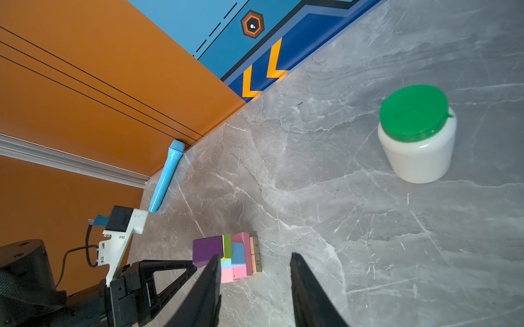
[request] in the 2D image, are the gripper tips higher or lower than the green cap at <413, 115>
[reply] lower
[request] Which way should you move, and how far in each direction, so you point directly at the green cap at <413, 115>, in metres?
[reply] 0.117 meters right, 0.054 meters up
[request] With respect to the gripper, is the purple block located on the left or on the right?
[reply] left
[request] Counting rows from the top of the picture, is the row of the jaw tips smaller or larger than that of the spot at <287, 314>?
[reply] smaller
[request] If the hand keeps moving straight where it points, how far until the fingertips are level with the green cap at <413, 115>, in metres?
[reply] 0.070 meters
